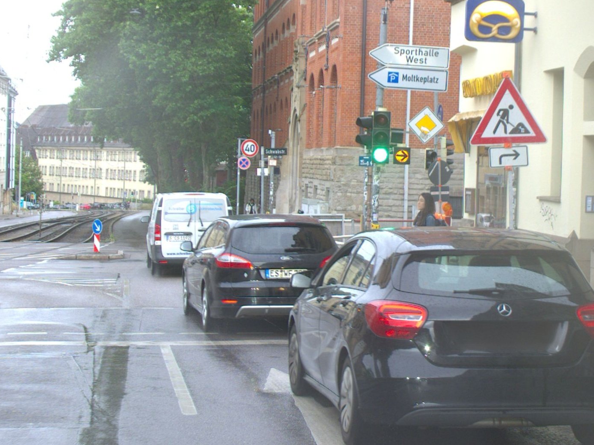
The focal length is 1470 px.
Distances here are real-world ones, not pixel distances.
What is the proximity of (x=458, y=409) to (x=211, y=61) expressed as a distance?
208 feet

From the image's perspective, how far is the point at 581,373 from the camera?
8.77m

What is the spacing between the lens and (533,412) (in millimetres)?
8674

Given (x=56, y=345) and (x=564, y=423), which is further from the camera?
(x=56, y=345)

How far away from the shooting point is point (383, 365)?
28.7 feet

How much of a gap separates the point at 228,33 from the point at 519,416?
65.2m

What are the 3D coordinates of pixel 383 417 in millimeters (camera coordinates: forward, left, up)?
(8728, -511, -1150)

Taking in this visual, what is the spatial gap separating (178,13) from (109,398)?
61.1m

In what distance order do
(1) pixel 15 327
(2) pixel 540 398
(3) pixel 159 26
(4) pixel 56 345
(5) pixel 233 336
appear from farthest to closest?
(3) pixel 159 26 > (1) pixel 15 327 > (5) pixel 233 336 > (4) pixel 56 345 > (2) pixel 540 398

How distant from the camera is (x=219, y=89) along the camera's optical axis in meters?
73.7

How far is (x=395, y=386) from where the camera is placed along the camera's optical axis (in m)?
8.69

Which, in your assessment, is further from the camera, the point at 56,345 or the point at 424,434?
the point at 56,345

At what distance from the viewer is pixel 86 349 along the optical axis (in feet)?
53.4

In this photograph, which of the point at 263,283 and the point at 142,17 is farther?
the point at 142,17

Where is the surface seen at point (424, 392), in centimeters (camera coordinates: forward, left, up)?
(862, -75, -99)

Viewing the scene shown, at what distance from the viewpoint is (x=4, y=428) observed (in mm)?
10229

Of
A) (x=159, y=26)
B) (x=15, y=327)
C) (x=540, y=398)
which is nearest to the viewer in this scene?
(x=540, y=398)

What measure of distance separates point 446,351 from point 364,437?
0.77 m

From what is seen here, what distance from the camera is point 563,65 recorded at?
2200 cm

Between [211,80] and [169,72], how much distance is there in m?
2.25

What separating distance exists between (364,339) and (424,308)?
1.37 ft

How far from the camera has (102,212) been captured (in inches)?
1619

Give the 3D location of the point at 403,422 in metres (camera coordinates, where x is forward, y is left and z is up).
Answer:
(8.69, -0.63, -1.17)
